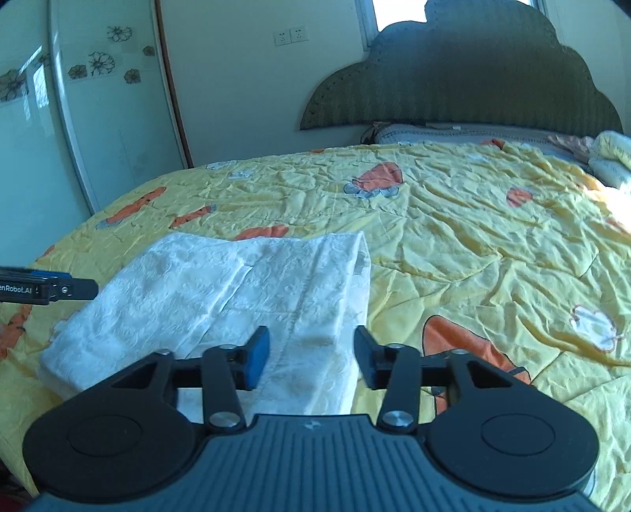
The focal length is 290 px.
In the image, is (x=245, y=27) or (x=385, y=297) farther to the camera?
(x=245, y=27)

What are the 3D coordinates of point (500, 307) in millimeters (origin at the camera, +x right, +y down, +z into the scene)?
(166, 39, 219)

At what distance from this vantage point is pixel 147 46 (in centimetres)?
114.3

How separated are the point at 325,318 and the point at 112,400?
5.91 inches

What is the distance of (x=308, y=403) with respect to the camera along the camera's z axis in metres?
0.132

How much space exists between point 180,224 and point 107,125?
1049 millimetres

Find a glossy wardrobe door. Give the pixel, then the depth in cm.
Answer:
(99,118), 95.5 cm

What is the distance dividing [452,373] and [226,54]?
179.8cm

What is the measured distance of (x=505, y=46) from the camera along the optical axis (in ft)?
3.149

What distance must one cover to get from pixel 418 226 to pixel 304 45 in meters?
1.408

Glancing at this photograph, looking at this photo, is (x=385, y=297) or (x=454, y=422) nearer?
(x=454, y=422)

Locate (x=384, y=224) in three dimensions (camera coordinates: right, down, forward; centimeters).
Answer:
(9.6, -5.1, 37.9)

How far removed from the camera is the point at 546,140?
956 mm

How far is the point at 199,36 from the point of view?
124.2 centimetres

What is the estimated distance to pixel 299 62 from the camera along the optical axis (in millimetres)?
1292

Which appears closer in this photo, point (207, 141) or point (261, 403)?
point (261, 403)

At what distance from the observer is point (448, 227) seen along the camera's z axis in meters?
0.340

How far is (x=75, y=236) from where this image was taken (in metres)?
0.551
